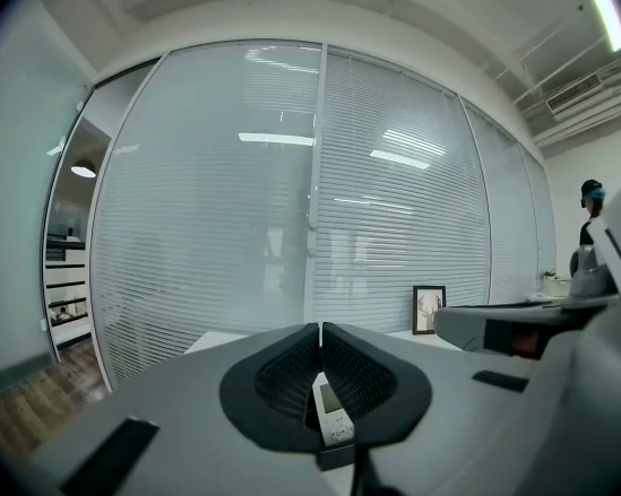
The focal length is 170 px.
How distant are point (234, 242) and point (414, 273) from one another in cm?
75.3

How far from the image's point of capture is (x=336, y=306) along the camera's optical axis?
2.091 ft

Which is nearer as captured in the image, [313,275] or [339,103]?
[313,275]

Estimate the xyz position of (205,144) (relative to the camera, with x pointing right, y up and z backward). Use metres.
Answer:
(-0.453, 0.436, -0.592)

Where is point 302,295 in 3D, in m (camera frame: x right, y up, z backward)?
(-0.030, -0.176, -0.620)

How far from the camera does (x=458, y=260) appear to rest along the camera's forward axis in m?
0.71

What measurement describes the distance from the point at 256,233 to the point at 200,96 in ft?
2.57

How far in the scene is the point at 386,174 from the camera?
0.68m

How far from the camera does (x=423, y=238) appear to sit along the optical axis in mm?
691

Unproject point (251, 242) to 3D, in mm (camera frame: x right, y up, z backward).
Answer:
(-214, 19, -606)

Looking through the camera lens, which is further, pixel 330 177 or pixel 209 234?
pixel 330 177

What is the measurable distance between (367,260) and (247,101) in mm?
904

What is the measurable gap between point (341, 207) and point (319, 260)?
0.739ft

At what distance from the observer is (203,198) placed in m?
0.59

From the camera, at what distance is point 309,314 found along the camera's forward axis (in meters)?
0.60

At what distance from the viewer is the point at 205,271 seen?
584mm

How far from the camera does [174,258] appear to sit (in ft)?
1.87

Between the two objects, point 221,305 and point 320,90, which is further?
point 320,90

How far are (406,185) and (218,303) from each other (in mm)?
933

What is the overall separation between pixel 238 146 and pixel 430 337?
44.14 inches

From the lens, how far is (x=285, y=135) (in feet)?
2.07
